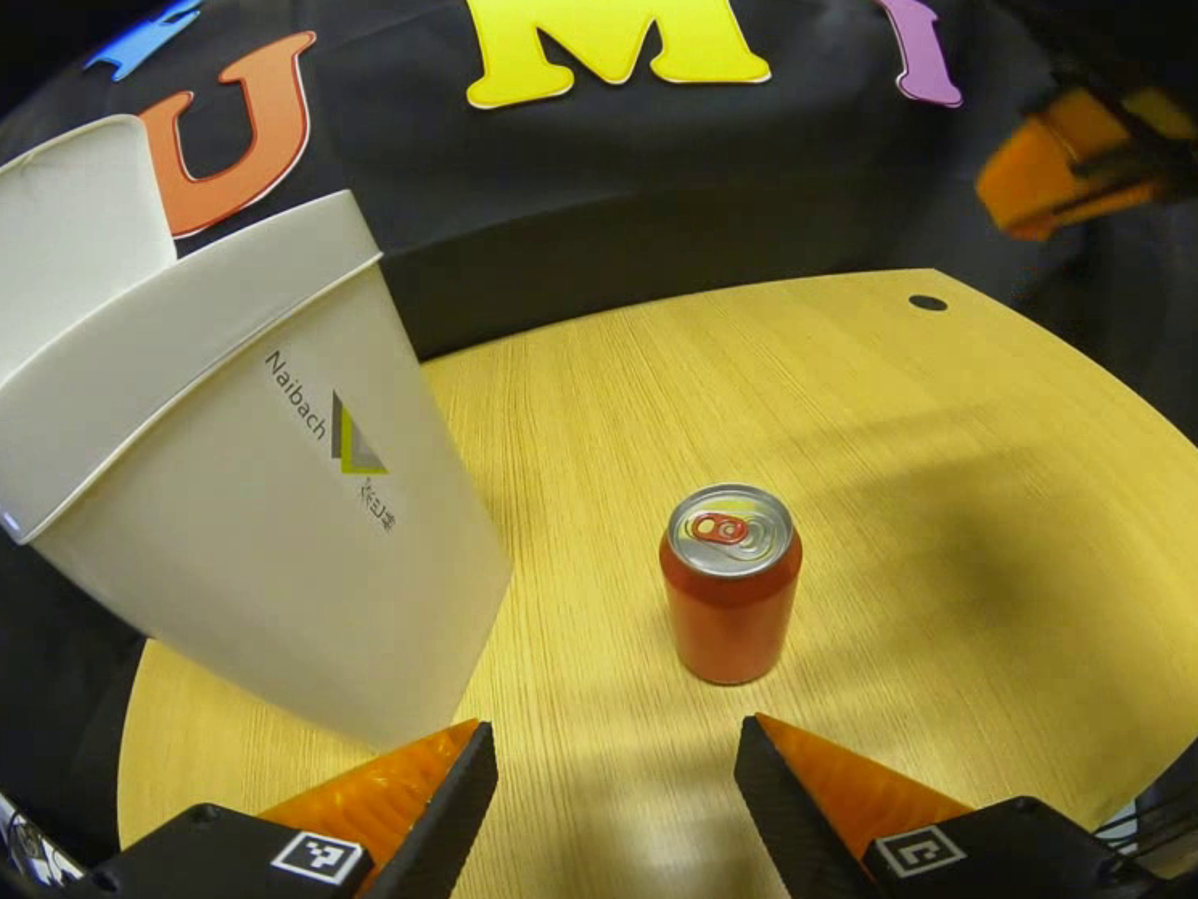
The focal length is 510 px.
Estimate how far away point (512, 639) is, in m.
0.304
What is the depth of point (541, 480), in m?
0.406
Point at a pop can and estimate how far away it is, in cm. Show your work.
Position in the image: (730, 581)
Edges: (666, 585), (796, 585)
Span in pixels = 796 - 666 = 130 px
Real span ≈ 5.2 cm
Distance from the camera = focal length × real span / span in pixels = 510 × 5.2 / 130 = 20.4 cm
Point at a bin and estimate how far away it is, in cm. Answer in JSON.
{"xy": [240, 480], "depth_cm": 13.6}
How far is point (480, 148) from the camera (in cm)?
38.9
